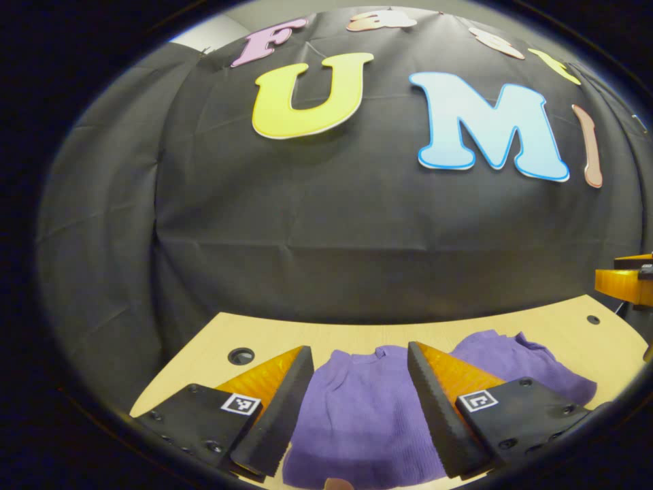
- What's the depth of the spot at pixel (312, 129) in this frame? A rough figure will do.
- Around 18 in.
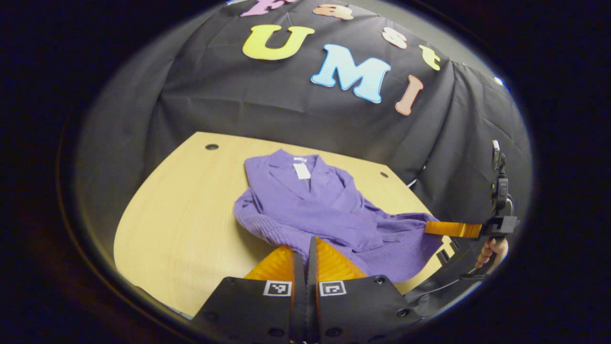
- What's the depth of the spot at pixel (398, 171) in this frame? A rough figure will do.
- Around 38 in.
